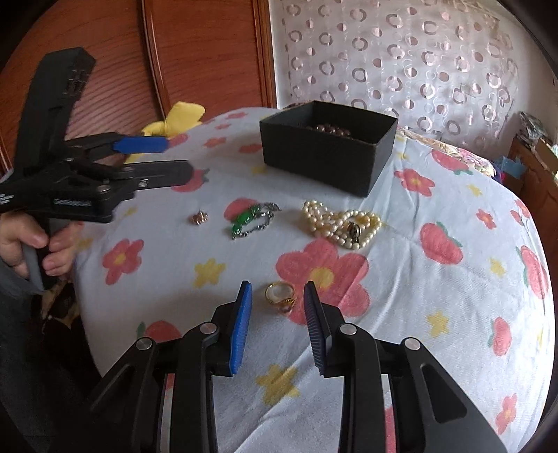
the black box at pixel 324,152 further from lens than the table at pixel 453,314 Yes.
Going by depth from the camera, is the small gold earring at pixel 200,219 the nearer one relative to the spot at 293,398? No.
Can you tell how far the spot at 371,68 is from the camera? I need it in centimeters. 134.2 centimeters.
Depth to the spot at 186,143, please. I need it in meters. 0.340 meters.
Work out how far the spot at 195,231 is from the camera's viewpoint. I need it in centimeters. 18.3 centimeters.
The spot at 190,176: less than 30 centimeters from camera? Yes.
